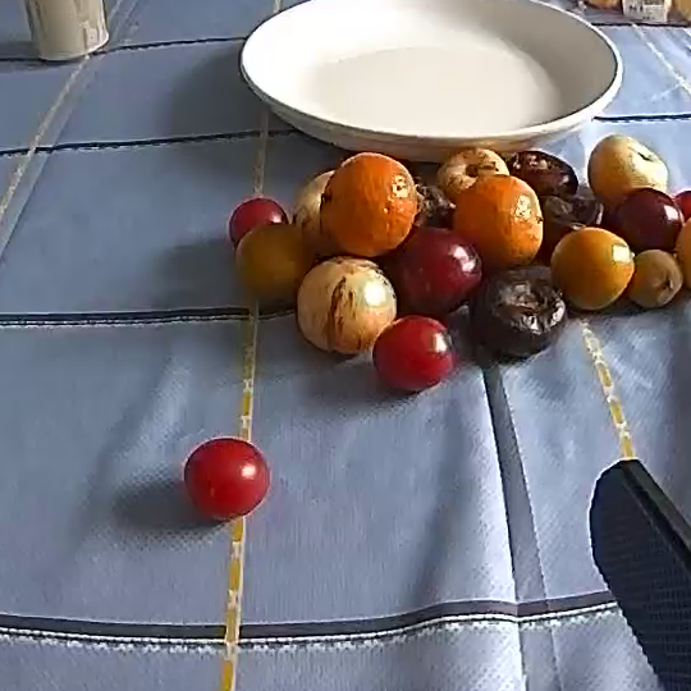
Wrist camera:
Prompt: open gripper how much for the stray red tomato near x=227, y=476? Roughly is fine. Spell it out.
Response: Thirty millimetres

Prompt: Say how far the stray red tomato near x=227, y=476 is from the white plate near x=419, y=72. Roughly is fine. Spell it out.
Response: Three hundred sixty-four millimetres

